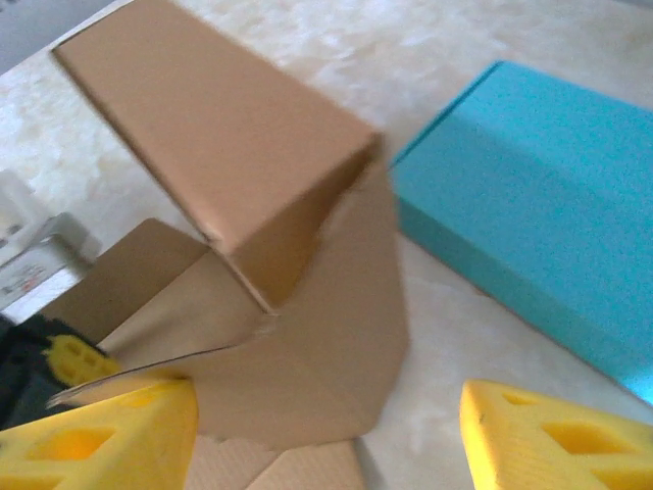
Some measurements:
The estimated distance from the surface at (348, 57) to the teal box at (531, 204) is 22.5 cm.
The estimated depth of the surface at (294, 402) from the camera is 13.4 cm.
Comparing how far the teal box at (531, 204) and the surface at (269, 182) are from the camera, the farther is the teal box at (531, 204).
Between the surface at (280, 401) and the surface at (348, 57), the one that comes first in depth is the surface at (280, 401).
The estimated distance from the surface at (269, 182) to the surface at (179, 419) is 5.7 cm.
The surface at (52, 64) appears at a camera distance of 48.9 cm.
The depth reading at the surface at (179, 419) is 8.3 cm.
